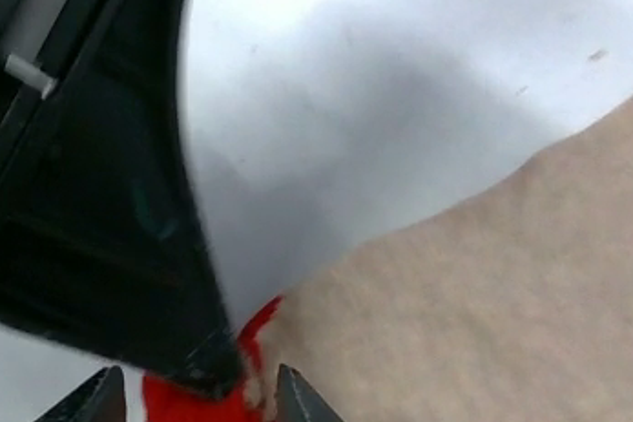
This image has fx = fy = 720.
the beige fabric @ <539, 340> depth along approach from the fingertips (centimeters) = 3
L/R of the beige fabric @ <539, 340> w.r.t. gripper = right
